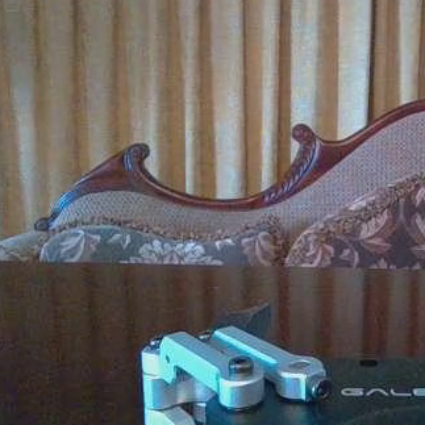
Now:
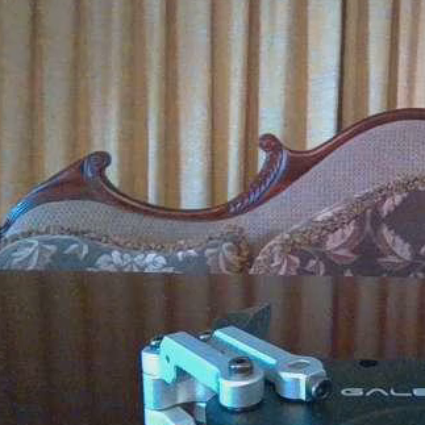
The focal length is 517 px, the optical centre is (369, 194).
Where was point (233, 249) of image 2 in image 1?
[269, 238]
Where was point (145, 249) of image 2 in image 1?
[184, 238]
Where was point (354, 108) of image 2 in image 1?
[385, 97]
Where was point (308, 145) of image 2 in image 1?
[340, 135]
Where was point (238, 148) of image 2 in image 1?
[272, 138]
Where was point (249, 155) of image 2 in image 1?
[282, 145]
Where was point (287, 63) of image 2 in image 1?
[318, 54]
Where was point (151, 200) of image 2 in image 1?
[189, 190]
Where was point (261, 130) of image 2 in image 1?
[294, 121]
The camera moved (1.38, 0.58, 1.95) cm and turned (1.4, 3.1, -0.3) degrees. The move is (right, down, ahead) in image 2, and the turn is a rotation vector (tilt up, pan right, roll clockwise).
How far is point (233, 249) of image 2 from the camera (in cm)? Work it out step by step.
Same point in image 1: (269, 238)
Lens distortion: small
Corrected for the turn = (269, 238) rotated by (-1.4, -3.1, 0.3) degrees = (239, 251)
Shift in x = 239 - 233 = 6 px, too small to triangulate
Depth by eye ~ 155.0 cm
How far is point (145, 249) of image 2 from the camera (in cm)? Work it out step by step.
Same point in image 1: (184, 238)
Lens distortion: small
Corrected for the turn = (184, 238) rotated by (-1.4, -3.1, 0.3) degrees = (151, 251)
Shift in x = 151 - 145 = 6 px, too small to triangulate
Depth by eye ~ 152.3 cm
